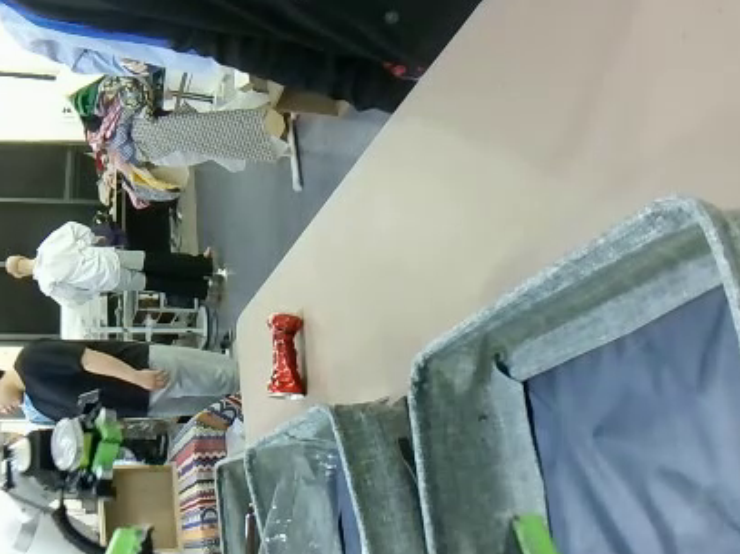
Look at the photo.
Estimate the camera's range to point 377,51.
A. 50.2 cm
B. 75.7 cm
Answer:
B
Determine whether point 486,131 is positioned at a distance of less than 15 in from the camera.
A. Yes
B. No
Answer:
B
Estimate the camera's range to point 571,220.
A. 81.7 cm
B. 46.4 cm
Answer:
B
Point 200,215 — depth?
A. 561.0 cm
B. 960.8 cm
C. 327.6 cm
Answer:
A
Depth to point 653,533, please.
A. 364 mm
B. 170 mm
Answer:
A
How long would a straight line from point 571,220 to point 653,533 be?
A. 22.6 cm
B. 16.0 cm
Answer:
A
